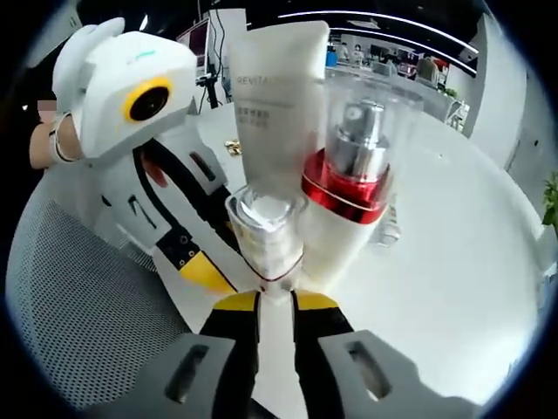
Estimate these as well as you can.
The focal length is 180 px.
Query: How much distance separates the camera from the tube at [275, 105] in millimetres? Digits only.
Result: 72
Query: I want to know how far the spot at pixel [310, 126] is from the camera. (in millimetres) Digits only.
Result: 69
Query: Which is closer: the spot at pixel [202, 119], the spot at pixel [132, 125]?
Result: spot at pixel [132, 125]
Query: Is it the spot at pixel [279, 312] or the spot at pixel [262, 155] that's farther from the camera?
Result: spot at pixel [279, 312]
